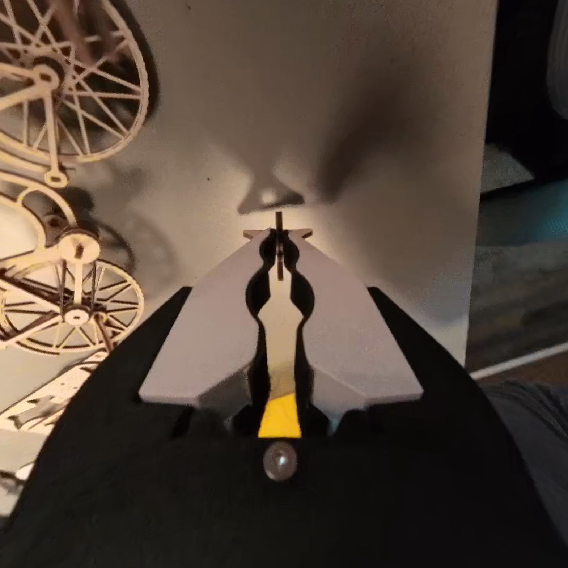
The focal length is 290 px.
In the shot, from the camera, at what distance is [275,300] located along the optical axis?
0.771ft

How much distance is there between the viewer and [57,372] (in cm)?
25.5

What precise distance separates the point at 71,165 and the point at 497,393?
30.9cm

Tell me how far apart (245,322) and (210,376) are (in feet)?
0.060

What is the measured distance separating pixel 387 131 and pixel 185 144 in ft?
0.345

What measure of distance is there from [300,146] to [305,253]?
70mm

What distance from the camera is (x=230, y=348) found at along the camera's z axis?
3.01 inches

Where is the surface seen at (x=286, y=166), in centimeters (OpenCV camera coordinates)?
(0.1, -6.5, 15.4)

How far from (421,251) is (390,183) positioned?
0.072 meters

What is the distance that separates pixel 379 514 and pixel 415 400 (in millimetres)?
26

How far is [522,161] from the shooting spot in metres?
0.296

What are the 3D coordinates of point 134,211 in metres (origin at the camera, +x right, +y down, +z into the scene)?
(-0.083, -0.041, 0.159)

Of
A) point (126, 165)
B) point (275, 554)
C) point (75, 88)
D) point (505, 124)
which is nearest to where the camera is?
point (275, 554)

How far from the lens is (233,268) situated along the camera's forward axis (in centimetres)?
10.4

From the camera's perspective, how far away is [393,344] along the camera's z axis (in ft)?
0.256

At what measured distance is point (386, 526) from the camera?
46 millimetres

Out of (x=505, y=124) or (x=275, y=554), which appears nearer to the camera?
(x=275, y=554)

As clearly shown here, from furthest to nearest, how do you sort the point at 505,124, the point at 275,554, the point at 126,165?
the point at 505,124, the point at 126,165, the point at 275,554

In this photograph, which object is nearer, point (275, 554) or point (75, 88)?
point (275, 554)

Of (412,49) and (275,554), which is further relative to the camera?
(412,49)

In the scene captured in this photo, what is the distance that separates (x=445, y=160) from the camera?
6.56 inches

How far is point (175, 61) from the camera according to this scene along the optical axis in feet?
0.375

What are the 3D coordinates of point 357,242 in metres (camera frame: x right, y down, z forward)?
(0.052, -0.031, 0.203)
